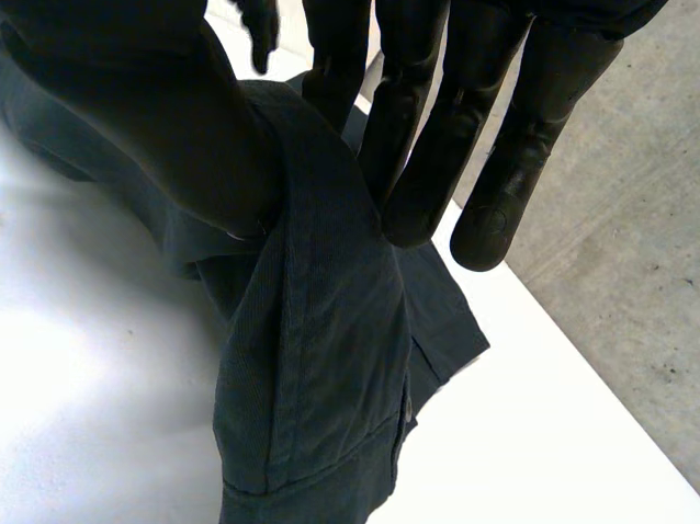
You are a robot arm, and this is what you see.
Prompt: Point (86, 411) nearer to the lens than point (571, 173)? (Y/N)
Response: Y

Prompt: Point (646, 321) nearer to the lens than point (68, 389)? (Y/N)
Response: N

Prompt: Point (676, 335) nearer to the lens than point (143, 486)? (Y/N)
Response: N

